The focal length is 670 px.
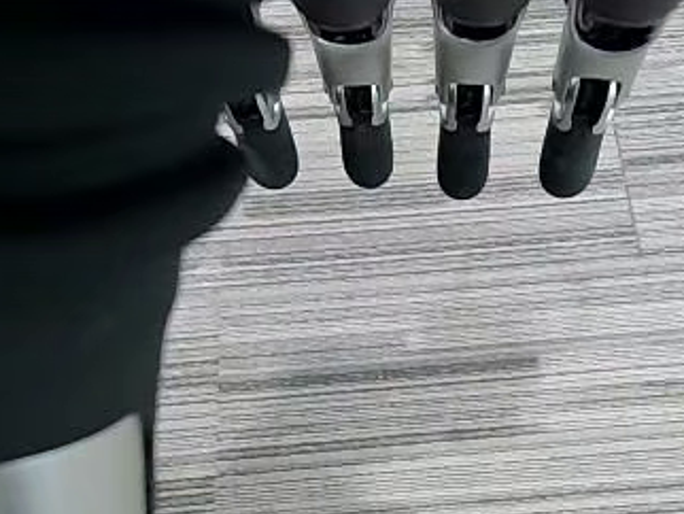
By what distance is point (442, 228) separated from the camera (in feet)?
2.374

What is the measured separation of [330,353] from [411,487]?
0.156 meters

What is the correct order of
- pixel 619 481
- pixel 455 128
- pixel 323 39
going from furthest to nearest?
pixel 619 481 > pixel 455 128 > pixel 323 39

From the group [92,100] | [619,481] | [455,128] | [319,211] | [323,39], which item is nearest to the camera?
[92,100]

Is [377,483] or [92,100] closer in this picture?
[92,100]

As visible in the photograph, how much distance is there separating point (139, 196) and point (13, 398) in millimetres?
22

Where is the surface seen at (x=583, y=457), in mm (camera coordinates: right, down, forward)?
(225, 187, 594)

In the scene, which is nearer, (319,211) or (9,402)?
(9,402)

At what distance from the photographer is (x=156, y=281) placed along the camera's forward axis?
0.248 ft

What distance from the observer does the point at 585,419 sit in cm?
60.9

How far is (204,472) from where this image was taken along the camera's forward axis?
25.15 inches

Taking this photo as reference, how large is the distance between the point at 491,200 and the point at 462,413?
24.0 centimetres

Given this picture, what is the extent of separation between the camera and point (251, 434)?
64.8 centimetres

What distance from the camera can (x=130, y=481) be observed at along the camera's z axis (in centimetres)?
7.8

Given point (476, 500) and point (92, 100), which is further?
point (476, 500)

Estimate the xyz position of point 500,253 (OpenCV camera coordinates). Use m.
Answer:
(0.167, -0.003, 0.701)

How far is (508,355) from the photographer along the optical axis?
2.127ft

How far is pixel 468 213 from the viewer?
72.7 centimetres

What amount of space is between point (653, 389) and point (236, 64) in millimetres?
642

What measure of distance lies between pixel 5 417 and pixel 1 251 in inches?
0.61

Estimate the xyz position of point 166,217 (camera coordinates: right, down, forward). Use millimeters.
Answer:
(-18, -4, 72)

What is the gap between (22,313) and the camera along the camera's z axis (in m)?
0.062
